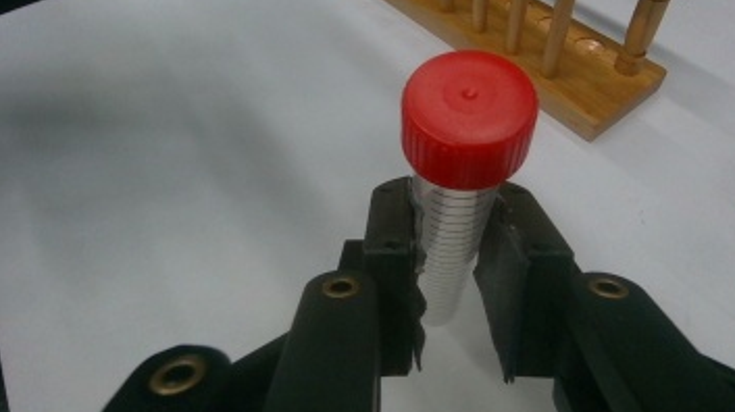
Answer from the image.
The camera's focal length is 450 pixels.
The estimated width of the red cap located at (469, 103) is 0.02 meters.
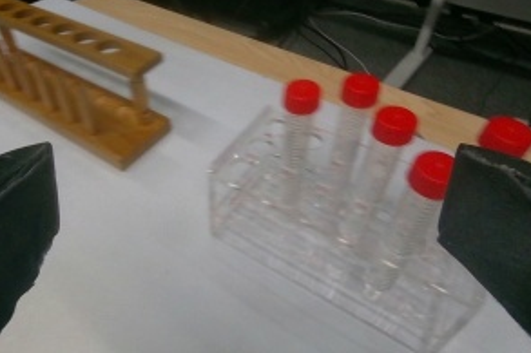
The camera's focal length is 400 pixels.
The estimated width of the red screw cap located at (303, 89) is 0.02 meters.
